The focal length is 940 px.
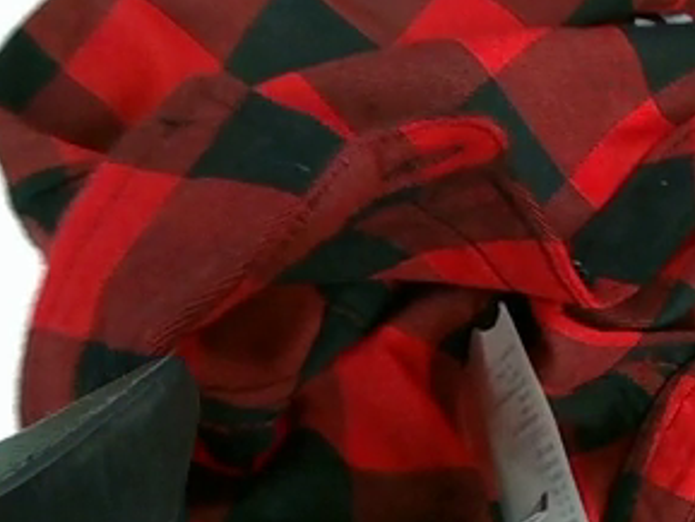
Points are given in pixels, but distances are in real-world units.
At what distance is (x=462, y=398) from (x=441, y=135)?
114 mm

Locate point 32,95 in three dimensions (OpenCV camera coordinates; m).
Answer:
(-0.088, -0.047, 0.280)

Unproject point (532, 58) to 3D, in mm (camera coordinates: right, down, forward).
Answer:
(51, -56, 255)

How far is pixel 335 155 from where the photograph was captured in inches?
5.95

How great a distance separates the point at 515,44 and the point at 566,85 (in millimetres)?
18

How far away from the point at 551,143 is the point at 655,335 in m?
0.061

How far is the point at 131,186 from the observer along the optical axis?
0.170m

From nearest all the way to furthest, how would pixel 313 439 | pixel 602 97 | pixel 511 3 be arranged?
pixel 313 439 < pixel 602 97 < pixel 511 3

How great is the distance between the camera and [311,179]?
15.1 centimetres

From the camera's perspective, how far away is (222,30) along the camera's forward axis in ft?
0.977

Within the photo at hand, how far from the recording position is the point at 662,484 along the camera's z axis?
273 mm

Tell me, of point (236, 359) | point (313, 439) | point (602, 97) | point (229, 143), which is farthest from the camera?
point (602, 97)

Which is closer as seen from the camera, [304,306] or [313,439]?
[304,306]

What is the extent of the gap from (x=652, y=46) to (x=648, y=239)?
57mm

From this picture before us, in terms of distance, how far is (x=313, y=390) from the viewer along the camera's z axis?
0.811 feet

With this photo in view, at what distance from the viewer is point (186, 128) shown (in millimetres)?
170

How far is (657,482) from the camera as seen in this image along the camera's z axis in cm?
27.3

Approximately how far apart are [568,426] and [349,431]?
0.264ft

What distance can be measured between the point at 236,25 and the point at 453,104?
82 mm

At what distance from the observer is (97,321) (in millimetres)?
162

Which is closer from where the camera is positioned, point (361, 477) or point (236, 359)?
point (236, 359)

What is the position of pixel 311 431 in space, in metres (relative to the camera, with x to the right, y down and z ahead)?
(-0.008, 0.043, 0.238)

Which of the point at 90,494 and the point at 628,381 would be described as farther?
the point at 628,381
